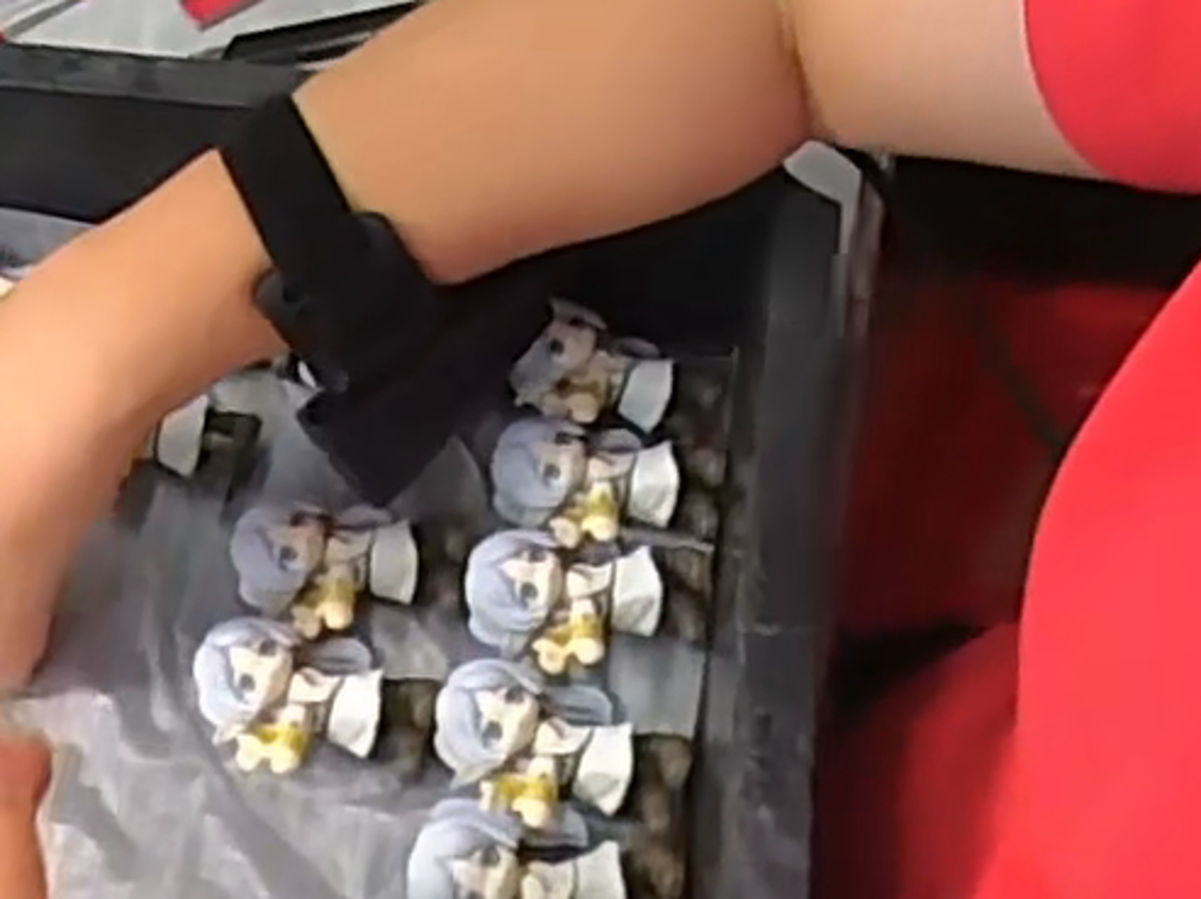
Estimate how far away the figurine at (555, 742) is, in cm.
39.6
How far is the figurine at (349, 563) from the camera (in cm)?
43.2
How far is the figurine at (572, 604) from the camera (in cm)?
42.1
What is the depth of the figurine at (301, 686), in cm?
41.0
